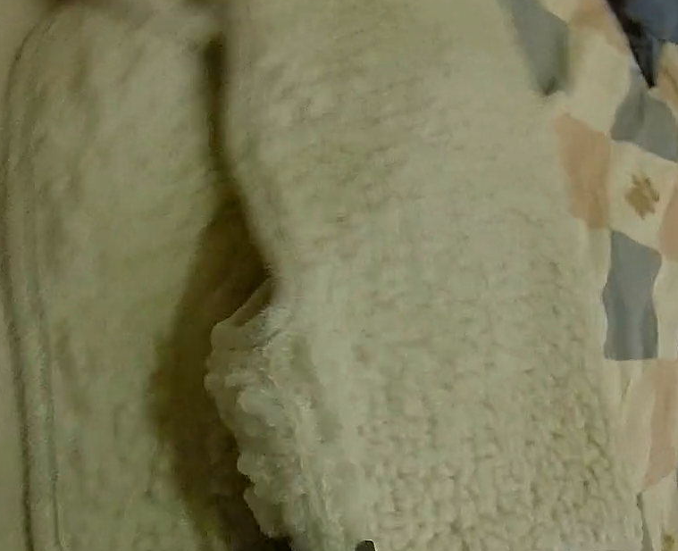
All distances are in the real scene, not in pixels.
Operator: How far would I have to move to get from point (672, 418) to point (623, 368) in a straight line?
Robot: approximately 164 millimeters
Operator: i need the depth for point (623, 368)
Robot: approximately 506 millimeters
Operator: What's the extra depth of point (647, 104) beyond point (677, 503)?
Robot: approximately 132 millimeters
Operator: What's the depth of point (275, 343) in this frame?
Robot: approximately 111 millimeters
